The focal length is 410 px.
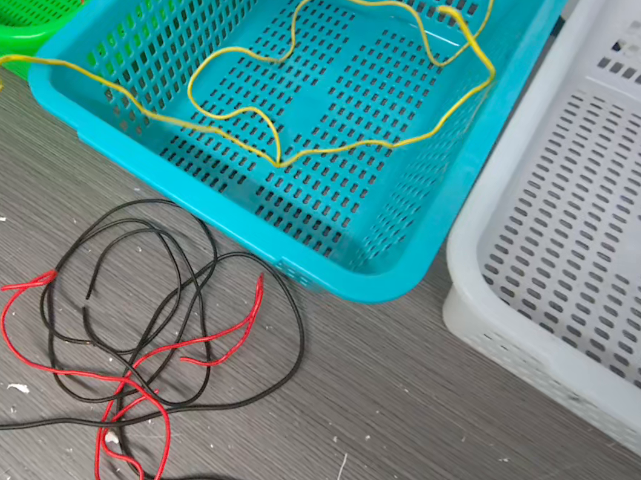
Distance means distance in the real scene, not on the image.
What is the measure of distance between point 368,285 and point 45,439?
0.227m

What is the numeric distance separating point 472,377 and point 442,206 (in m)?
0.136

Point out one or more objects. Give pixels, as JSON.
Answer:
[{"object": "pale yellow cable", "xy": [358, 3]}]

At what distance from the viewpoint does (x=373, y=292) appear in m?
0.199

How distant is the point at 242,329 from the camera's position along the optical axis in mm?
286

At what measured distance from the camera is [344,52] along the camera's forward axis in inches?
16.09

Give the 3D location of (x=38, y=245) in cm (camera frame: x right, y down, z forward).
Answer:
(-22.2, 0.3, 28.2)

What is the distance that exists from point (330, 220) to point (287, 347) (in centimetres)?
10.0

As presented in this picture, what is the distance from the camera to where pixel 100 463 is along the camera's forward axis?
0.756 ft

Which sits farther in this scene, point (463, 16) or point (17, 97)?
point (463, 16)

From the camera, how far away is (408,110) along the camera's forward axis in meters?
0.390

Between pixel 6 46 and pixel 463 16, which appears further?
pixel 463 16

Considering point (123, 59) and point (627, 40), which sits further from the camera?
point (627, 40)

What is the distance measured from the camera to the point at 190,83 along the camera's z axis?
352 mm

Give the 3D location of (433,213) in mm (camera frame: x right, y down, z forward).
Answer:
(53, -11, 223)

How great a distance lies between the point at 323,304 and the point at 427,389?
0.087 meters

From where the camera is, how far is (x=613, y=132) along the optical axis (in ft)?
1.363

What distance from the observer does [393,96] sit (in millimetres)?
394
